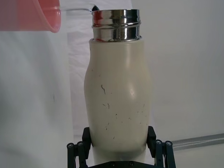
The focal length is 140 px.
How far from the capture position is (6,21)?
98mm

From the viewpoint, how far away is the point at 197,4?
0.750 meters

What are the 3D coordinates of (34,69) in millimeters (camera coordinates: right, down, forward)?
(-137, -26, 250)

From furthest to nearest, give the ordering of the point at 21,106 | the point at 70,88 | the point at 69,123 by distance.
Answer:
the point at 70,88 → the point at 69,123 → the point at 21,106

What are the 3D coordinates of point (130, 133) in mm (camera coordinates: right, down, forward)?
(19, 49, 139)

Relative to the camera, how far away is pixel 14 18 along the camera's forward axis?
0.311 ft

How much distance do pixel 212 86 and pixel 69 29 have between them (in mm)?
794

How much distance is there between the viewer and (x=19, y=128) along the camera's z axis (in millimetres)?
185

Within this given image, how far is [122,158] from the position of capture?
14.7cm

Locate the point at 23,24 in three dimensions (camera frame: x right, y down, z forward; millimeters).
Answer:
(-63, -43, 101)

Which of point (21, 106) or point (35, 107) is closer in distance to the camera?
point (21, 106)

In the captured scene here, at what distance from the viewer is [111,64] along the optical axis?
115 millimetres

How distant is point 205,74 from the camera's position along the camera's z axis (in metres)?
0.761

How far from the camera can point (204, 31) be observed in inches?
29.74

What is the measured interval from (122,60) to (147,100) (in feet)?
0.150

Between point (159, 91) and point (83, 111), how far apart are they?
16.50 inches

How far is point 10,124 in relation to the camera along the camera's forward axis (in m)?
0.168

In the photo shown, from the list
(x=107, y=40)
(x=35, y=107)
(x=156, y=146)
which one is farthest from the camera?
(x=35, y=107)

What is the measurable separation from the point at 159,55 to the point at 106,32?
69.0 cm

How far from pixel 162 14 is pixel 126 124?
76.4cm

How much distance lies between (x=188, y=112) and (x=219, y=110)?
0.599 ft

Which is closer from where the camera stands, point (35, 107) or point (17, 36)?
point (17, 36)
